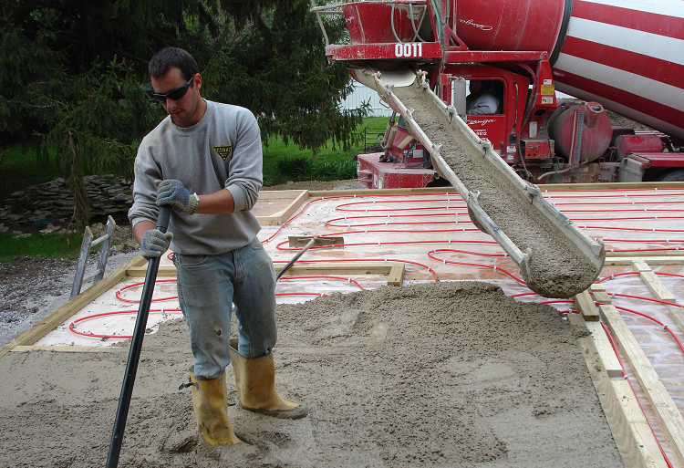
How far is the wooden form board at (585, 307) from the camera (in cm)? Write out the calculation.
Edges: (579, 293), (594, 321)
True size ≈ 19.1 cm
Size in the image = √((594 - 579)² + (321 - 293)²) = 32 px
Focal length ≈ 590 px
Distance = focal length · true size / size in the image = 590 · 19.1 / 32 = 352.2 cm
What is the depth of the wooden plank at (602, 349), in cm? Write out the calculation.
Edges: (591, 321), (618, 377)
True size ≈ 32.3 cm
Size in the image = √((618 - 591)² + (377 - 321)²) = 62 px
Distance = focal length · true size / size in the image = 590 · 32.3 / 62 = 307.4 cm
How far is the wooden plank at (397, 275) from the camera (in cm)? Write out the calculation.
Edges: (396, 262), (396, 286)
True size ≈ 17.5 cm
Size in the image = 286 - 262 = 24 px
Distance = focal length · true size / size in the image = 590 · 17.5 / 24 = 430.2 cm
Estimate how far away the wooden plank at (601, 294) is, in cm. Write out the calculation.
Edges: (594, 283), (606, 304)
True size ≈ 15.5 cm
Size in the image = √((606 - 594)² + (304 - 283)²) = 24 px
Distance = focal length · true size / size in the image = 590 · 15.5 / 24 = 381.0 cm
